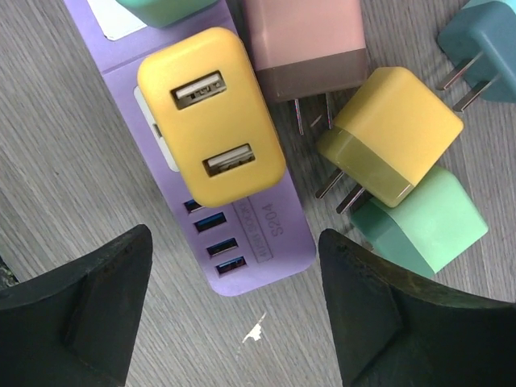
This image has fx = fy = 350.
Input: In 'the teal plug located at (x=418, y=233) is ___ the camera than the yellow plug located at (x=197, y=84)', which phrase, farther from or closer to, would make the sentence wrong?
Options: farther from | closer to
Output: closer to
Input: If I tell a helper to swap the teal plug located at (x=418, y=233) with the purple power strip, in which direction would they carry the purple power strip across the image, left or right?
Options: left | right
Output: right
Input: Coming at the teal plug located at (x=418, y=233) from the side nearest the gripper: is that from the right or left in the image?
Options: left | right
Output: left
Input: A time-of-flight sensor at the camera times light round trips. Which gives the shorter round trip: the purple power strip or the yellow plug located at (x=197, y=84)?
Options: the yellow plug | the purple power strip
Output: the yellow plug
